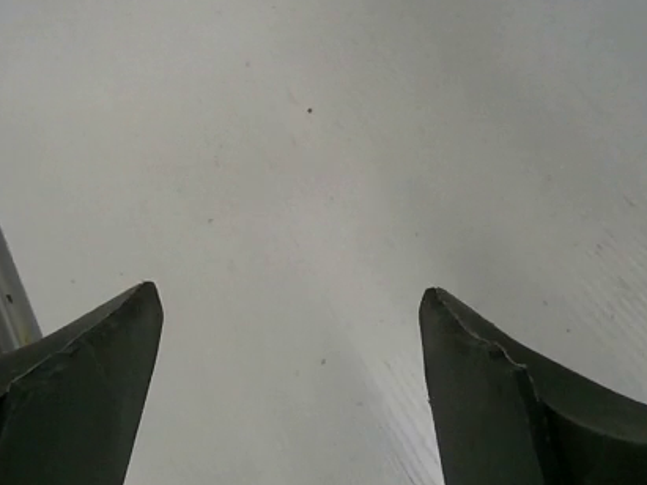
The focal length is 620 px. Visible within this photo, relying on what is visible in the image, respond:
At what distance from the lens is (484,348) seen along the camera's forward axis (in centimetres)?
10.5

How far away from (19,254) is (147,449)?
0.521 feet

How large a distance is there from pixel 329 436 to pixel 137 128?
0.212m

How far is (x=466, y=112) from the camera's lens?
0.939 ft

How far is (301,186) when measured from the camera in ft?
1.037

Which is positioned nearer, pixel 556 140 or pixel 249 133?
pixel 556 140

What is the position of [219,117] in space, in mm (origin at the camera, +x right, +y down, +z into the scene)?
(-59, -70, 345)

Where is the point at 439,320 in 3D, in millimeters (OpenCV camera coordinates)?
(24, 16, 130)

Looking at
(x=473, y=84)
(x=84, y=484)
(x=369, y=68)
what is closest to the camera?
(x=84, y=484)

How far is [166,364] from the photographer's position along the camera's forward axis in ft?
1.093

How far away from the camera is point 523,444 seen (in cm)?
8.2

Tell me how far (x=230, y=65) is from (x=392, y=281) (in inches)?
6.19

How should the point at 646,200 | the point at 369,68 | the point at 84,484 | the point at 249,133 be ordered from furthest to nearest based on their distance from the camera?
the point at 249,133 → the point at 369,68 → the point at 646,200 → the point at 84,484

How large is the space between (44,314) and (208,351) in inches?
4.88

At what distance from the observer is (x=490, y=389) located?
3.77 inches

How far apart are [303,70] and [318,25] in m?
0.025

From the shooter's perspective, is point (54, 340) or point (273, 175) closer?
point (54, 340)

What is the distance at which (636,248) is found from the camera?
0.814ft

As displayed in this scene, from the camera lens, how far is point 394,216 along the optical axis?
0.293 m

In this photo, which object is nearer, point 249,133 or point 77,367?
point 77,367

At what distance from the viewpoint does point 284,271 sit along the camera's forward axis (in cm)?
31.2

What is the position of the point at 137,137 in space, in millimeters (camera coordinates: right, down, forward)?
(-112, -63, 368)

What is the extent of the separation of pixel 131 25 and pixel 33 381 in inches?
13.68
